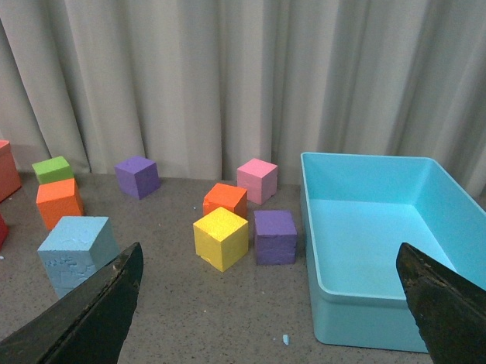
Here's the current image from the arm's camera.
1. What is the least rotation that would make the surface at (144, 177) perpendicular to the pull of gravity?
About 88°.
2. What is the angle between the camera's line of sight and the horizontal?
About 31°.
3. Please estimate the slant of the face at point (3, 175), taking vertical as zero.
About 4°.
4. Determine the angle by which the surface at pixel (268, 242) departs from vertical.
About 2°.
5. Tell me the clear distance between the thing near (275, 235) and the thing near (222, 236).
About 10 mm.
